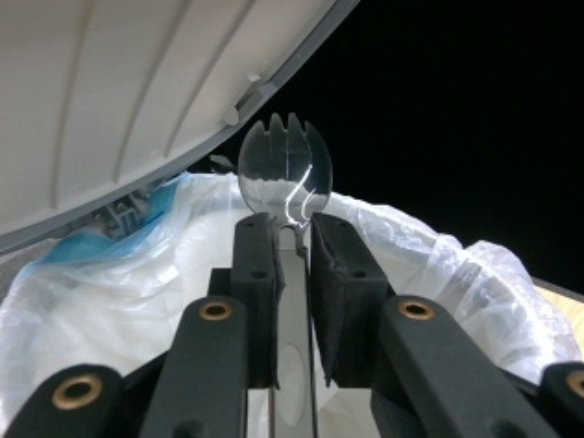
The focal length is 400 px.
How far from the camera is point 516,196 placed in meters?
0.660

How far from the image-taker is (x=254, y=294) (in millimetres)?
79

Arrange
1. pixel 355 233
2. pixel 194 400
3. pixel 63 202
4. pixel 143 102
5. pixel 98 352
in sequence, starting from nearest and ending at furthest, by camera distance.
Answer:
1. pixel 194 400
2. pixel 355 233
3. pixel 143 102
4. pixel 63 202
5. pixel 98 352

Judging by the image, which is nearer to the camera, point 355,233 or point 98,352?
point 355,233

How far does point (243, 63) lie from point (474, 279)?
0.147m

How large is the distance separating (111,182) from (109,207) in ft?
0.049

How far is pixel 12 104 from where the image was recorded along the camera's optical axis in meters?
0.104

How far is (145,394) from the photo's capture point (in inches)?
2.50

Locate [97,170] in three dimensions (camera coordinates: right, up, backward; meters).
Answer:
(-0.088, 0.022, -0.174)

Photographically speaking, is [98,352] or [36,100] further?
[98,352]

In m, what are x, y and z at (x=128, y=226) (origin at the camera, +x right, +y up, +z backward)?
(-0.088, -0.004, -0.209)

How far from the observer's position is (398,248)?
0.215m

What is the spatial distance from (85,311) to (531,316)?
0.201 meters

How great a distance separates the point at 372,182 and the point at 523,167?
239 millimetres

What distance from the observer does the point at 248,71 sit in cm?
19.8

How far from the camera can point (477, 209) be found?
2.293 ft

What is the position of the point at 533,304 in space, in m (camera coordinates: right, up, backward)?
(0.100, -0.036, -0.175)

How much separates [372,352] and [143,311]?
0.585 ft

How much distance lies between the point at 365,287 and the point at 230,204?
0.183 m

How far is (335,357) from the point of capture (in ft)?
0.271

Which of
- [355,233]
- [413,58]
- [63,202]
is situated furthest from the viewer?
[413,58]

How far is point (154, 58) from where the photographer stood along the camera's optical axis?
13.4 cm

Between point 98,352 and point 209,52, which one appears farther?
point 98,352
